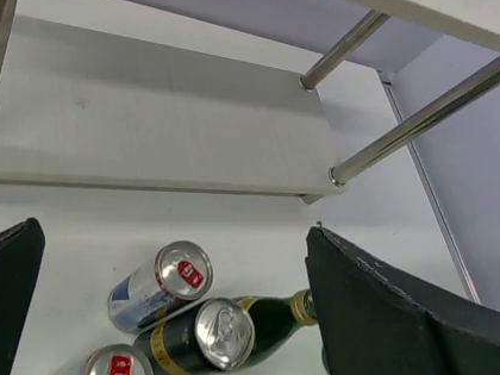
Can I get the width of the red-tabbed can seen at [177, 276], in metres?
Something like 0.048 m.
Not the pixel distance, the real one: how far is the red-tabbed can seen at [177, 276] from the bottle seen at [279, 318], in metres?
About 0.092 m apart.
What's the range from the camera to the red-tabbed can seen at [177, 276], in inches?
Close to 15.2 in.
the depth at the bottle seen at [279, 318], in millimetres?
Its depth is about 389 mm.
